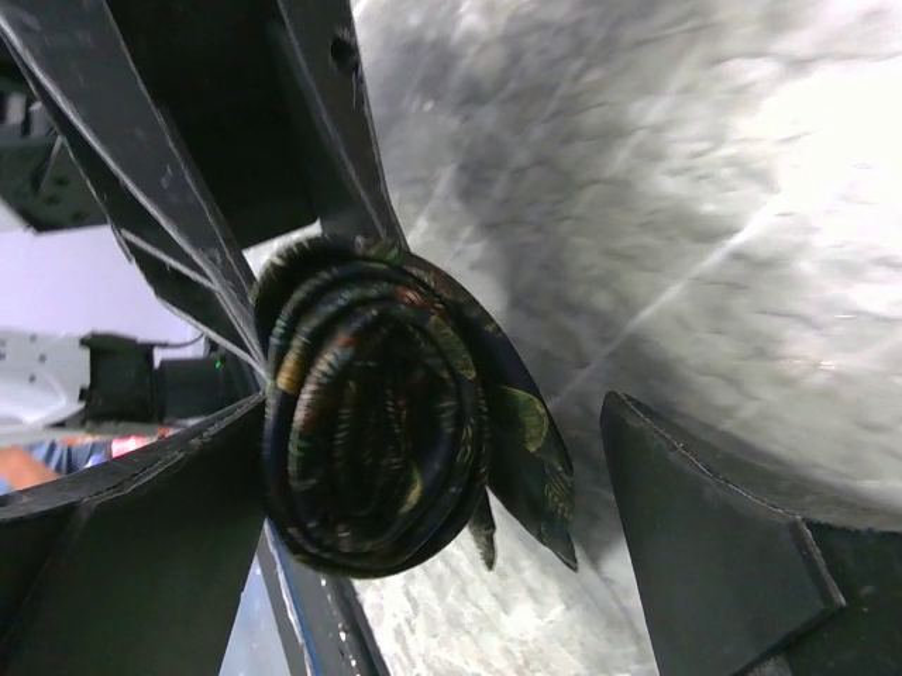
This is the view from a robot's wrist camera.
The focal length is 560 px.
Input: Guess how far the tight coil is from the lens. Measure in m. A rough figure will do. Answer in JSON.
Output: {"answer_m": 0.12}
